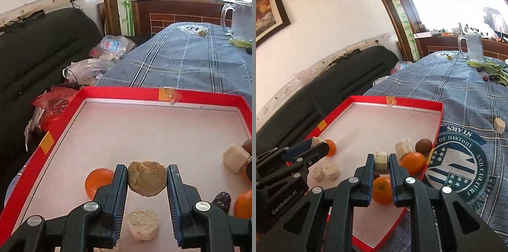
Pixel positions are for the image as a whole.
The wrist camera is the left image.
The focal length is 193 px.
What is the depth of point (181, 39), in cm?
57.5
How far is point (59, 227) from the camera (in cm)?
6.7
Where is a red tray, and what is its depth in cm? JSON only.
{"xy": [211, 97], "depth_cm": 28.2}
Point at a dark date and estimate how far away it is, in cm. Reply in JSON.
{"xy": [222, 201], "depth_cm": 14.8}
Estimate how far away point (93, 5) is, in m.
1.485
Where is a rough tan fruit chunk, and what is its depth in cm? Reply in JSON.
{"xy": [147, 185], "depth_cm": 11.1}
